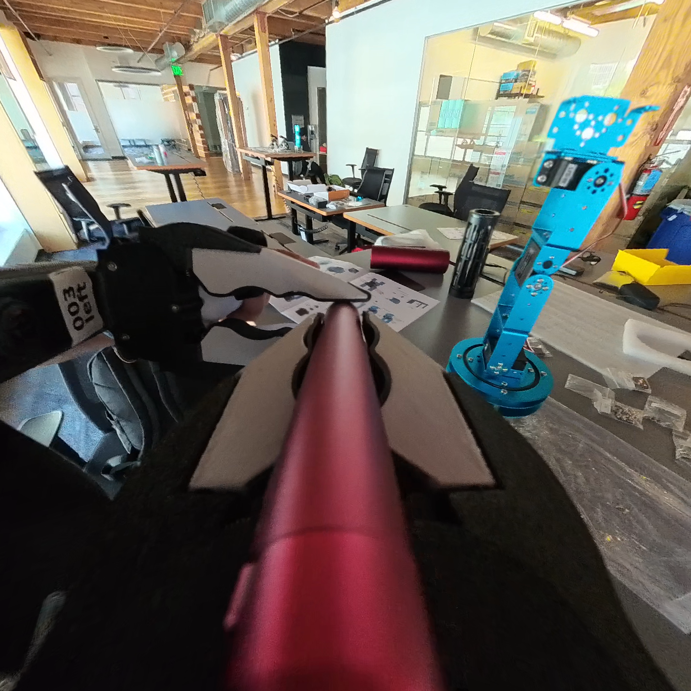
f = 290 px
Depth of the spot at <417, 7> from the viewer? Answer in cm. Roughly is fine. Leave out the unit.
416
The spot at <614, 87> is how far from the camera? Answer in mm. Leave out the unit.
2956
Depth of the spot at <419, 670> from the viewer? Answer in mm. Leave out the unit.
38
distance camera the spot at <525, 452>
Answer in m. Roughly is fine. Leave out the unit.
0.07
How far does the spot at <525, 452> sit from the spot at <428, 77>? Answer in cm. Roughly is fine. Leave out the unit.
612
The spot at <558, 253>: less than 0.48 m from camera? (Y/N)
Y
